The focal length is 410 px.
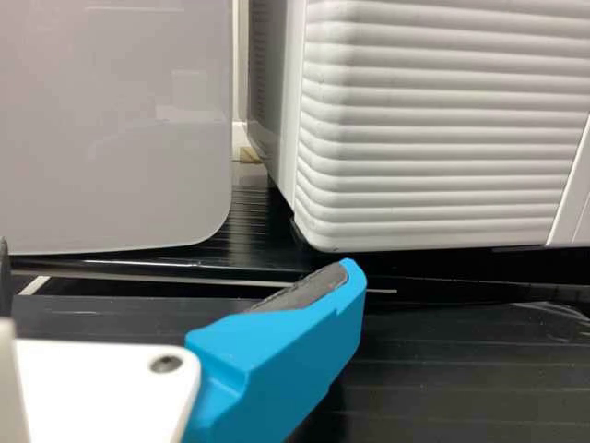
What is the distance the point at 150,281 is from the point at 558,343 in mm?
274

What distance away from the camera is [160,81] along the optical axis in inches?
9.71

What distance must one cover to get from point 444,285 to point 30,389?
0.928 feet

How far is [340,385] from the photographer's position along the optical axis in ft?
0.706

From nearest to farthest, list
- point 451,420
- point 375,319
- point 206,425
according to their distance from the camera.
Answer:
1. point 206,425
2. point 451,420
3. point 375,319

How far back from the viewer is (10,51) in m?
0.223

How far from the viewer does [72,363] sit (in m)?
0.072

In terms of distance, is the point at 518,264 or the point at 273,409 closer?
the point at 273,409

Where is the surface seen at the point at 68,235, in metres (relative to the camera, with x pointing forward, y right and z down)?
(0.278, -0.150, 0.010)

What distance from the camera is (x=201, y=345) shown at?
0.086 meters

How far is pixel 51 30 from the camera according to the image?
222 millimetres

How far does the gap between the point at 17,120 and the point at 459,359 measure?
289 millimetres

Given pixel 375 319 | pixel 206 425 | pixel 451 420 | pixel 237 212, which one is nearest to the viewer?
pixel 206 425

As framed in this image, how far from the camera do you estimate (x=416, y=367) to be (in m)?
0.232

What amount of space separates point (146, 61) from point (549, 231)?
27.5 centimetres

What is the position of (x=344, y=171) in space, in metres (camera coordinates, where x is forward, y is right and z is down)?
(0.236, 0.028, -0.028)

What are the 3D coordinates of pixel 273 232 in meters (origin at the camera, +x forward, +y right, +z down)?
(0.357, -0.018, 0.010)

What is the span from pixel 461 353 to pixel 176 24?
251 millimetres

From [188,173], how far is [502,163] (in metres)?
0.196

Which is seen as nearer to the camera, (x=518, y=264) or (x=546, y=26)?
(x=546, y=26)

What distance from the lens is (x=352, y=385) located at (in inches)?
8.54

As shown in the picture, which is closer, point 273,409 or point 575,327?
point 273,409

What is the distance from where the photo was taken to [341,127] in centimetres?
22.5
